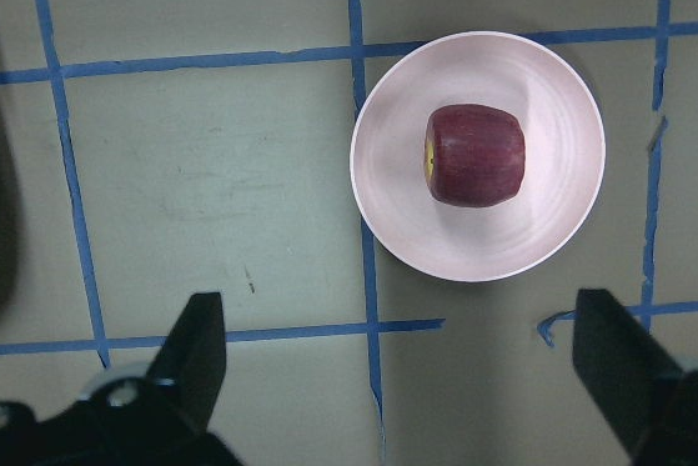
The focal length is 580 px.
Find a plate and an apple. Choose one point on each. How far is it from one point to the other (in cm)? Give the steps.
Plate: pixel (505, 71), depth ≈ 45.7 cm
Apple: pixel (475, 148), depth ≈ 39.7 cm
Difference in the image plane ≈ 7.1 cm
Depth difference = 45.7 - 39.7 = 6.0 cm
Straight-line distance = sqrt(difference in the image plane^2 + depth difference^2) = sqrt(7.1^2 + 6.0^2) = 9.3 cm
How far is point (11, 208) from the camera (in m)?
0.486
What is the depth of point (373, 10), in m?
0.454
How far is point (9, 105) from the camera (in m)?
0.467
